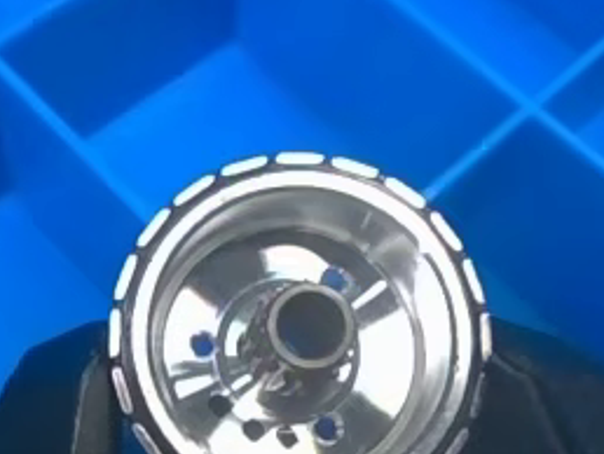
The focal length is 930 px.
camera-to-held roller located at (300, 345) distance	9.5 cm
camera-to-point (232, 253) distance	10.1 cm
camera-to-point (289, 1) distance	15.5 cm
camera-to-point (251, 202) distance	9.9 cm
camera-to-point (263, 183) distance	9.9 cm
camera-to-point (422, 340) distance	9.8 cm
